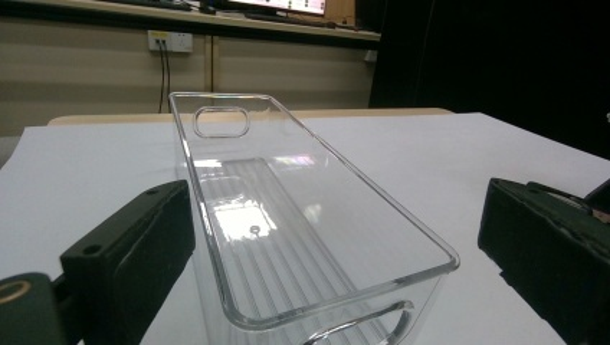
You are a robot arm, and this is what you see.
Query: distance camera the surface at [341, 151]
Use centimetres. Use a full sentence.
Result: Looking through the camera, the surface at [341, 151] is about 41.4 centimetres away.
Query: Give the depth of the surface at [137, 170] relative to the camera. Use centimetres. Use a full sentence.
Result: The camera is separated from the surface at [137, 170] by 30.8 centimetres.
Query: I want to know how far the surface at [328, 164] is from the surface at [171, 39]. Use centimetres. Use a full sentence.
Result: A string stretched from the surface at [328, 164] to the surface at [171, 39] would measure 135.5 centimetres.
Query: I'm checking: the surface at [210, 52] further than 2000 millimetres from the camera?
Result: No.
